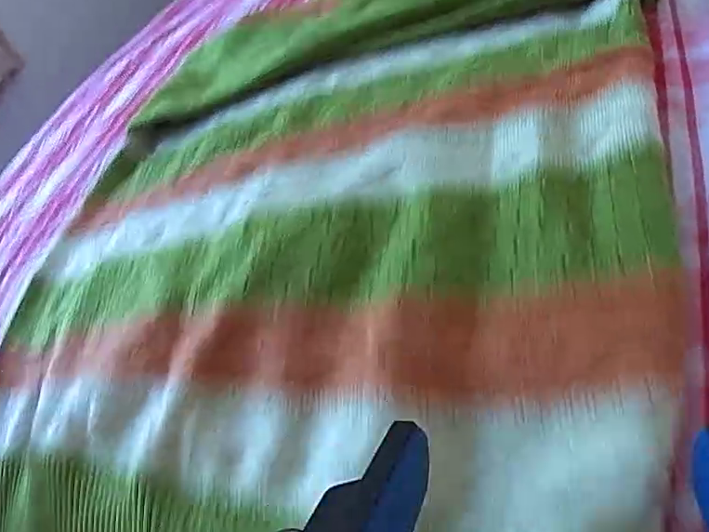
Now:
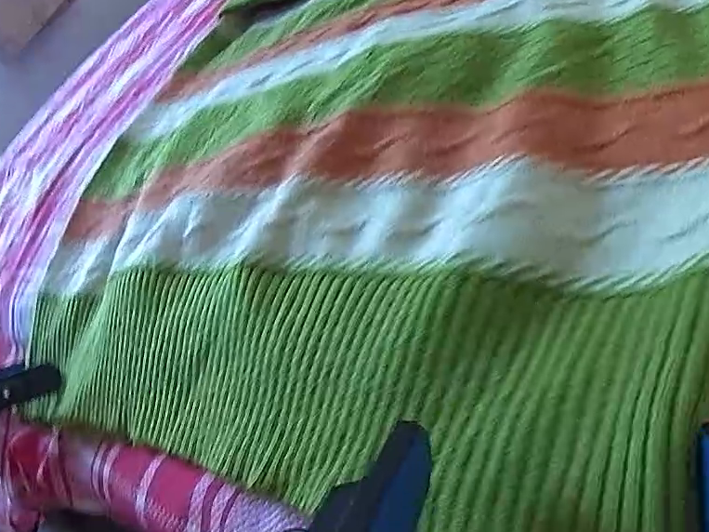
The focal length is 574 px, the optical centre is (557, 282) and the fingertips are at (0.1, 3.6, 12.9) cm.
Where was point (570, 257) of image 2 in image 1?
[444, 517]
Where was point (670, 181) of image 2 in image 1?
[550, 432]
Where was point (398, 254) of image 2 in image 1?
[276, 495]
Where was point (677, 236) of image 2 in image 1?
[557, 512]
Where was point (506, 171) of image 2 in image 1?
[374, 404]
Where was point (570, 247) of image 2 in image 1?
[442, 509]
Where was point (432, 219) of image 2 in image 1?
[306, 458]
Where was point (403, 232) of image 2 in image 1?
[280, 470]
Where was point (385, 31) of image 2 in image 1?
[267, 187]
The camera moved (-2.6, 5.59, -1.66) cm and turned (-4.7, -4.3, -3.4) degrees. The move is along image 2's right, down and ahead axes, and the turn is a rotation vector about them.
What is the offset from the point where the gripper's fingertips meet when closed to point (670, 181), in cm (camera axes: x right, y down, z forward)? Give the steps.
Match in image 1: (550, 432)
Lens distortion: small
Corrected for the turn = (550, 432) rotated by (4.7, 4.3, 3.4) degrees = (585, 383)
Disparity in y = 383 - 181 = 202 px
Pixels from centre = 383 - 282 = 101 px
Depth = (focal length * move down - pixels from centre * move ahead) / disparity = (574 * 5.59 - 101 * (-1.66)) / 202 = (3208.66 - (-167.66)) / 202 = 3376.32 / 202 = 16.7 cm
Right of the camera = (x - centre x) * depth / focal length = (670 - 557) * 16.7 / 574 = 3.3 cm
Down from the camera = (y - centre y) * depth / focal length = (181 - 282) * 16.7 / 574 = -2.9 cm
Offset = (right, down, depth) - fingertips = (3.3, -2.9, 16.7) - (0.1, 3.6, 12.9) = (3.2, -6.5, 3.8) cm
Between the fingers? no
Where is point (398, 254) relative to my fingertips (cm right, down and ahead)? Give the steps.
Match in image 1: (276, 495)
Lens distortion: too large to triangulate
Estimated depth ~ 17.7 cm
Right of the camera ~ -5.1 cm
Down from the camera ~ -0.9 cm
Offset = (right, down, depth) - fingertips = (-5.1, -0.9, 17.7) - (0.1, 3.6, 12.9) = (-5.2, -4.5, 4.8) cm
Between the fingers? no
